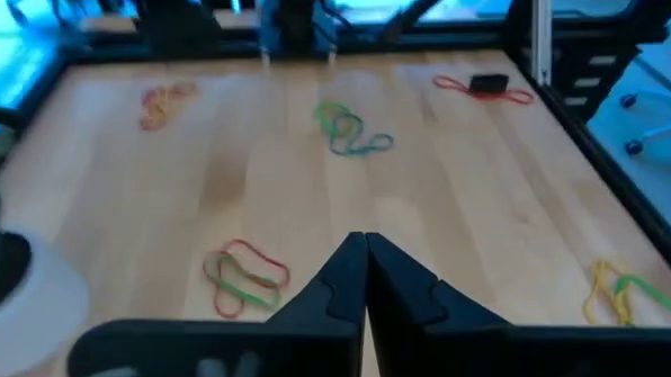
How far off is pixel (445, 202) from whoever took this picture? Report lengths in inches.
Estimated at 15.8 in.

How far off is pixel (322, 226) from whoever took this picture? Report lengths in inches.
Estimated at 14.9 in.

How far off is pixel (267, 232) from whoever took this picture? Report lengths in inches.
Estimated at 14.7 in.

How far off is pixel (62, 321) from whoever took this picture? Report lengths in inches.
Estimated at 11.2 in.

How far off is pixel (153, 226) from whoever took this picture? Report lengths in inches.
Estimated at 14.9 in.

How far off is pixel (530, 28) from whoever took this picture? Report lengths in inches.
Estimated at 23.1 in.

